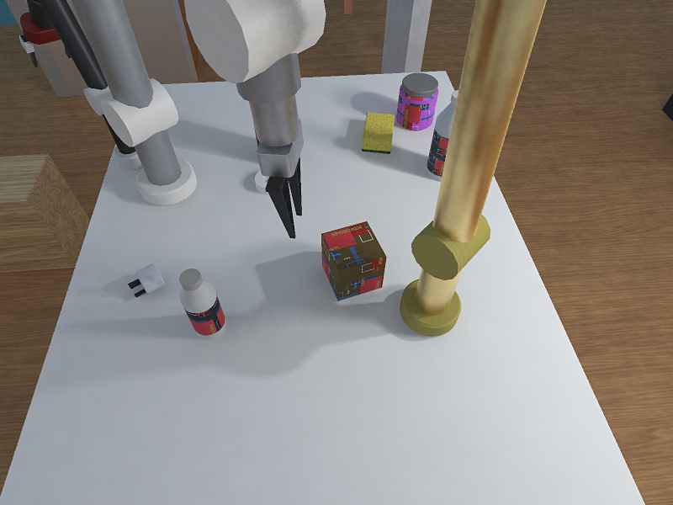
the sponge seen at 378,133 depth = 101 cm
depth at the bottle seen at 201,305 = 66 cm
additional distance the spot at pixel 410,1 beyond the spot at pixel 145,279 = 91 cm
